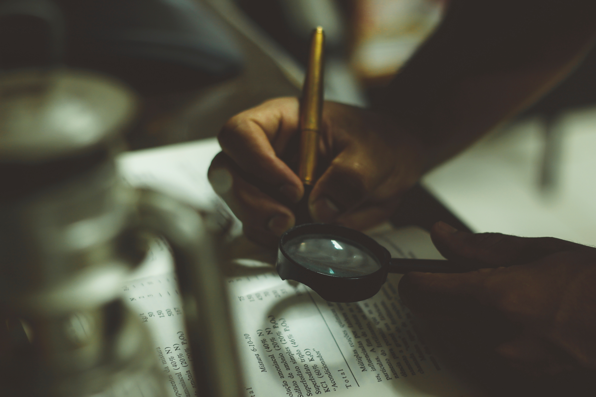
Measured from the camera, the farther of the magnifying glass black rim located at (334,281) and the gold pen located at (310,121) is the gold pen.
At full length, the magnifying glass lens located at (332,255) measures close to 5 centimetres.
The distance of the magnifying glass lens located at (332,255) from the magnifying glass black rim located at (334,281) is about 3 centimetres.
The distance from the gold pen located at (310,121) to the magnifying glass handle located at (427,266) is 11 centimetres.
Measured along its longest side, the magnifying glass black rim located at (334,281) is about 5 centimetres.
